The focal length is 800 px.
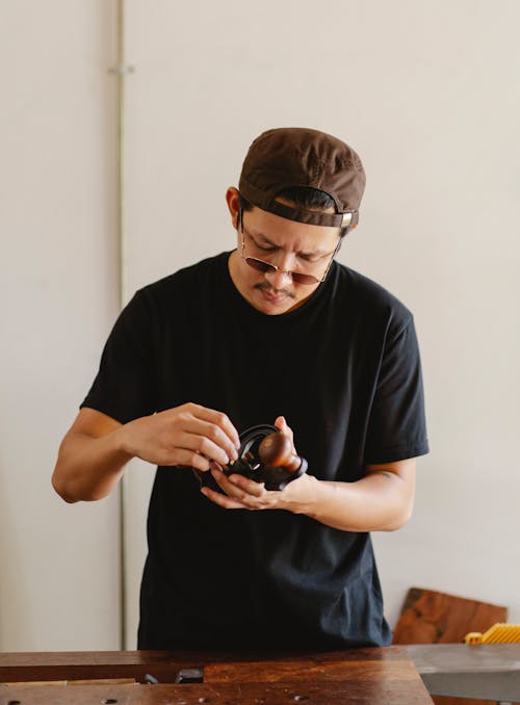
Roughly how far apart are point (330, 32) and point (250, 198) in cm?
111

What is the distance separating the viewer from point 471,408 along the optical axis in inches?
96.3

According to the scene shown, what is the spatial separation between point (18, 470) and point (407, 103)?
164 cm

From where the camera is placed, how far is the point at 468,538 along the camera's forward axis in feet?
8.26

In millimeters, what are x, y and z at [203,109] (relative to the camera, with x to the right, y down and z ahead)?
(-166, -711, 2344)

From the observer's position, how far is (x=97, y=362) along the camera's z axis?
250cm

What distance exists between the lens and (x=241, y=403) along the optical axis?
5.21ft

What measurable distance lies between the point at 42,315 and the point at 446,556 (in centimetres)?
148

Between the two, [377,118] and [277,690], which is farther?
[377,118]

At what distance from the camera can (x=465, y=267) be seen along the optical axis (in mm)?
2377

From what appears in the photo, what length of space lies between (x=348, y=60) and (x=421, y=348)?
0.87 m

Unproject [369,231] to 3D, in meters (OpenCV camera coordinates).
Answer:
(0.33, -0.36, 2.38)

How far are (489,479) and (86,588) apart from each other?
135 cm

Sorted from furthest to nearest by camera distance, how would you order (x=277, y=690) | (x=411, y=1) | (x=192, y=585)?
(x=411, y=1) > (x=192, y=585) > (x=277, y=690)

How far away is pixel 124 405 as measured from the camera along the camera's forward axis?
1.60 metres

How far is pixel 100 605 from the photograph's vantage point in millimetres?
2666

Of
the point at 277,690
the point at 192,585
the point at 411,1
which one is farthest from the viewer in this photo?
the point at 411,1

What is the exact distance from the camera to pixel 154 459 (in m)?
1.39

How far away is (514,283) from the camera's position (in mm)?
2377

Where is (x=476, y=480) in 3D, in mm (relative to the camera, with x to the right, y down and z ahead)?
(673, 398, 2484)

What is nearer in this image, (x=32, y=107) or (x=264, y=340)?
(x=264, y=340)

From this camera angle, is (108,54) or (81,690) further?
(108,54)

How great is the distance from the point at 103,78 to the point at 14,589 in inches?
65.3
